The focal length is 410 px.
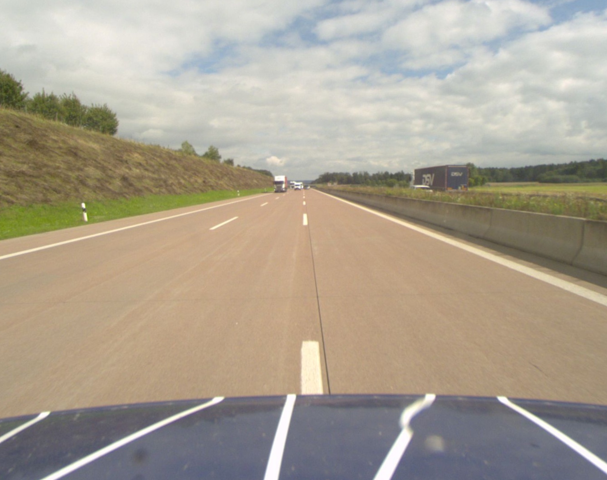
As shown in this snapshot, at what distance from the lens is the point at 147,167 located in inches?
1997

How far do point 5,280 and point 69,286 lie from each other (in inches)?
70.7

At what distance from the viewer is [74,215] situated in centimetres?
2449

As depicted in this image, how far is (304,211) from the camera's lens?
24786 millimetres

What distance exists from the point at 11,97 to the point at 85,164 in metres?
14.7

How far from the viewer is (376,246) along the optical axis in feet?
35.7

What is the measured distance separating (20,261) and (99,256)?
5.89ft

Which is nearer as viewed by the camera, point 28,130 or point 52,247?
point 52,247

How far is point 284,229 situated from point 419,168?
157 ft

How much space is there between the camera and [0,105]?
1590 inches

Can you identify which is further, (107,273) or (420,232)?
(420,232)

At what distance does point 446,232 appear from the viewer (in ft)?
43.7

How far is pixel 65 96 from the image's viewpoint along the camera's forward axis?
178 feet

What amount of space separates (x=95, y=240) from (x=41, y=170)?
19280 mm

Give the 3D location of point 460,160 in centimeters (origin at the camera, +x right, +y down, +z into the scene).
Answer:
(1703, -878, 4446)

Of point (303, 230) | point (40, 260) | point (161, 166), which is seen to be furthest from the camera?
point (161, 166)

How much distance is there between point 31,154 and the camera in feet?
98.2

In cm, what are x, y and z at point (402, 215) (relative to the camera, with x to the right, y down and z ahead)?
(466, -123, 1960)

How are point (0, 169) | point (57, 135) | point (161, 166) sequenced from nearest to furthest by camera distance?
1. point (0, 169)
2. point (57, 135)
3. point (161, 166)

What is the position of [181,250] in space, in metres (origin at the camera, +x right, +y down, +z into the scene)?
(-3.32, 0.24, 11.16)

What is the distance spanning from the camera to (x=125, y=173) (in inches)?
1639

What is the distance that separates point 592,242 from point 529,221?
76.5 inches

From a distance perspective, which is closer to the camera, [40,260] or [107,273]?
[107,273]
